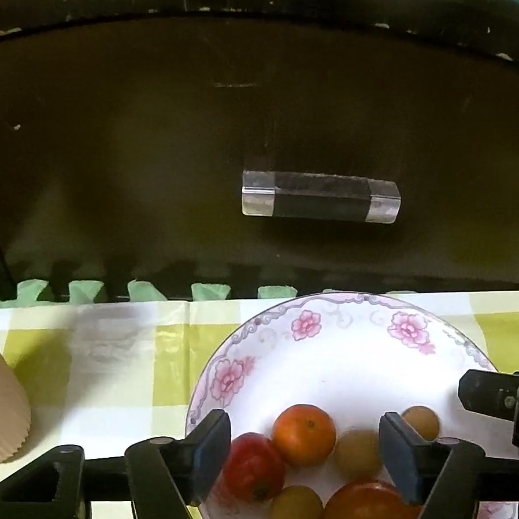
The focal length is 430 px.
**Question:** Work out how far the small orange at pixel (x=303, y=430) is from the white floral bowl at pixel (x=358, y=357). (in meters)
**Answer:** 0.073 meters

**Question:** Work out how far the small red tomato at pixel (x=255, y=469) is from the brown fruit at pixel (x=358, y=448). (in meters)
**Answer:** 0.055 meters

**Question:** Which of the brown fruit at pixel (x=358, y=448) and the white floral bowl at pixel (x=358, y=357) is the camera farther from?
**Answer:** The white floral bowl

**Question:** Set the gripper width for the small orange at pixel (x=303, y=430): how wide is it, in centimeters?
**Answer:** 3.2 centimeters

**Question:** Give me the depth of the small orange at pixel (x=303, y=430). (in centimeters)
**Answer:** 20.8 centimeters

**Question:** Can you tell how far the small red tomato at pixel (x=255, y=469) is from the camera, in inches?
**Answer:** 7.4 inches

